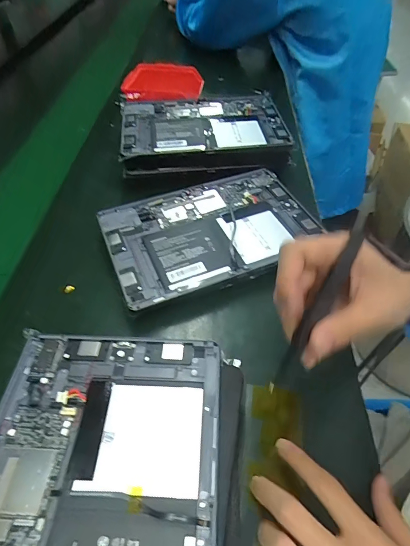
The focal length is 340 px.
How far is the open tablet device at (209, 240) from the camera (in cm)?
42.3
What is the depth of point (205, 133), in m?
0.530
